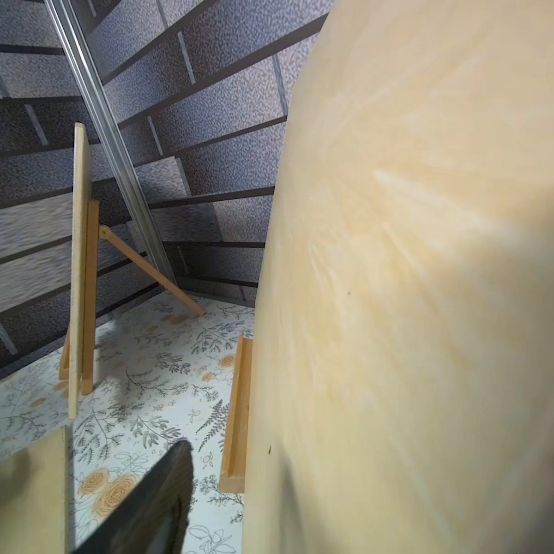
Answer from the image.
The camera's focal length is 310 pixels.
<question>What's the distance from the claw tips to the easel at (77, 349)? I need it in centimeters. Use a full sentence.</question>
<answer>The gap from the gripper tips to the easel at (77, 349) is around 41.6cm.</answer>
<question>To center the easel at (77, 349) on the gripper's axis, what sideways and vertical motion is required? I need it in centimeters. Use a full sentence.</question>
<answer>The in-plane displacement from the gripper axis to the easel at (77, 349) amounts to 28.6cm left and 16.4cm down.</answer>
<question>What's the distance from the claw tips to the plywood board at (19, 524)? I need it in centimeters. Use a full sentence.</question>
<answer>The gap from the gripper tips to the plywood board at (19, 524) is around 39.0cm.</answer>
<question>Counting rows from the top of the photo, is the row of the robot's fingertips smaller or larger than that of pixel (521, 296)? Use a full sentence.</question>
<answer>The row number is larger for the robot's fingertips.</answer>
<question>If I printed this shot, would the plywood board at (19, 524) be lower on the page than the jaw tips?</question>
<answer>Yes.</answer>
